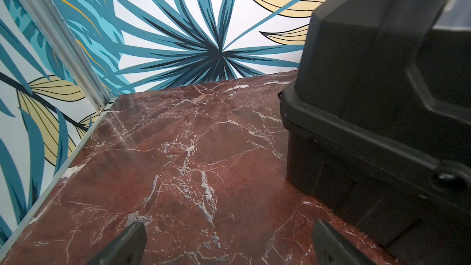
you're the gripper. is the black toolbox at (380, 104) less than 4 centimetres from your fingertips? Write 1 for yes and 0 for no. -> 0
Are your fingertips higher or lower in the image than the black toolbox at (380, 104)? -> lower
